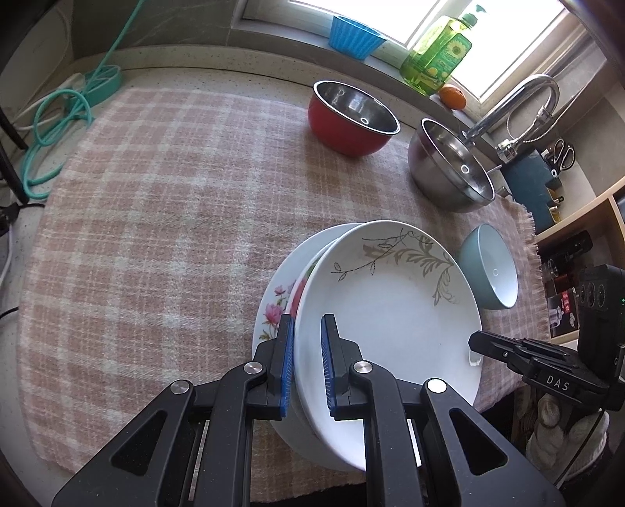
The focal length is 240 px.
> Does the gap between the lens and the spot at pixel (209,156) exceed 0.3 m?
No
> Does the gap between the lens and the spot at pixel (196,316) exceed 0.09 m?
Yes
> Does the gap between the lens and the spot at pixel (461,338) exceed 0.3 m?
No
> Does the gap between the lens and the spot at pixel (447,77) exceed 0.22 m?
Yes
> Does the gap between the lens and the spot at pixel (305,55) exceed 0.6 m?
No
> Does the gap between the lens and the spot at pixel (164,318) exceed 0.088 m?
Yes
